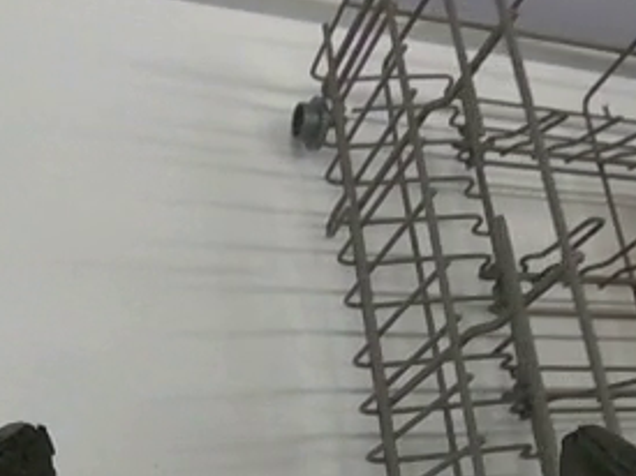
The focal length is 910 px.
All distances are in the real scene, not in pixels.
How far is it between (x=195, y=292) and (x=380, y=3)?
0.650 feet

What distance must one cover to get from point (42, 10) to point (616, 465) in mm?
582

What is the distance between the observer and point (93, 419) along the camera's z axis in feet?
1.610

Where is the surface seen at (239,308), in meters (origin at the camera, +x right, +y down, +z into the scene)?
(-0.048, 0.044, 0.556)

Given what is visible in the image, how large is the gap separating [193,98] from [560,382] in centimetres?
31.2

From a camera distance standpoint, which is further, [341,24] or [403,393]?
[341,24]

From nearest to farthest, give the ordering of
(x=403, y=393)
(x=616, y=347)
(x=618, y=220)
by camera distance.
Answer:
(x=403, y=393) < (x=616, y=347) < (x=618, y=220)

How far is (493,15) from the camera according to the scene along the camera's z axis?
0.753m

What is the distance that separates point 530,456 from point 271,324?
180 millimetres

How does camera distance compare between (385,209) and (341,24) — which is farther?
(341,24)

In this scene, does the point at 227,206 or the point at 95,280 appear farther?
the point at 227,206

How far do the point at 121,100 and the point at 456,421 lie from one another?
11.82 inches

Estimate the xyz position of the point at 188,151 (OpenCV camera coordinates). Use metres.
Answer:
(-0.084, -0.055, 0.603)

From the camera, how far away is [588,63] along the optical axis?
77.6 cm

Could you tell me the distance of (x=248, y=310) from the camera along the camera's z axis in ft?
1.826

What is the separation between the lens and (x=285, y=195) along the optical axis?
610mm

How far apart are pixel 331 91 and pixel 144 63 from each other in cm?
13.1

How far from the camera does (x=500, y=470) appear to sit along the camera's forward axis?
1.794ft

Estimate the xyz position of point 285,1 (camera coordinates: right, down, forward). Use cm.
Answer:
(-2.4, -17.6, 70.2)

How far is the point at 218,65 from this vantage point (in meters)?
0.648

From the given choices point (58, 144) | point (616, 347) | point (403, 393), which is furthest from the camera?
point (616, 347)

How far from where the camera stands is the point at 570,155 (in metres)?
0.679

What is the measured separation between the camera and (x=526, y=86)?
38.0 centimetres
